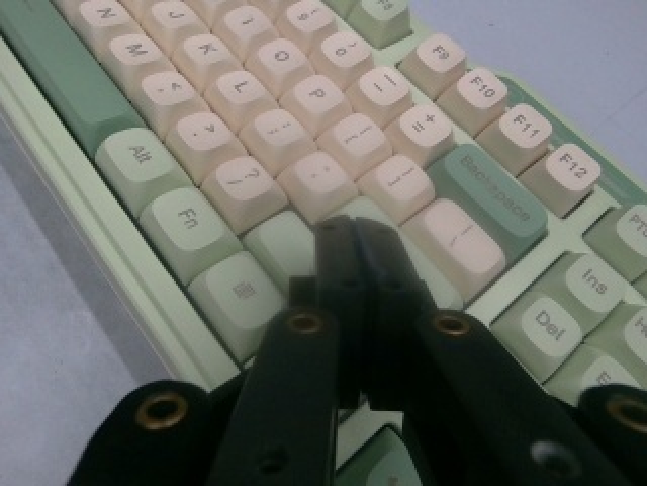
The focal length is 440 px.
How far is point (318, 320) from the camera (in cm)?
7.3
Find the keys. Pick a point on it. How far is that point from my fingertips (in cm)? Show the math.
Where the fingertips would meet: at (349, 268), depth ≈ 11.2 cm
Keys: at (292, 100), depth ≈ 13.6 cm
Ahead = object depth - fingertip depth = 13.6 - 11.2 = 2.4 cm
Right of the fingertips ≈ -1.6 cm
Down from the fingertips ≈ -5.0 cm
Total distance = √(ahead² + right² + down²) = √(2.4² + (-1.6)² + (-5.0)²) = 5.8 cm
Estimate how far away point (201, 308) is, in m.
0.106
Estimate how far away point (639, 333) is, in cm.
11.2
